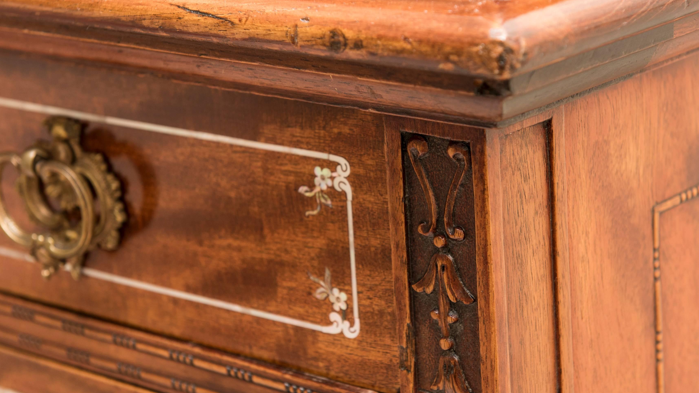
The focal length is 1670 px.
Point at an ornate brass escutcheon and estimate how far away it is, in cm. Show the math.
Location: (60, 199)
Edges: (46, 120), (79, 275)
Apparent span = √((79 - 46)² + (275 - 120)²) = 158 px
Real span ≈ 7.7 cm
Depth = focal length × real span / apparent span = 1670 × 7.7 / 158 = 81.4 cm
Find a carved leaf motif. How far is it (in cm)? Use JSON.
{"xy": [452, 385], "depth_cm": 69.0}
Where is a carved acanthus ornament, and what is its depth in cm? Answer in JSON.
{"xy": [444, 276], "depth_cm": 67.9}
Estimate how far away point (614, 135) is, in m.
0.706
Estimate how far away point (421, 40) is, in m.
0.608
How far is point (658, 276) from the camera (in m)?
0.746
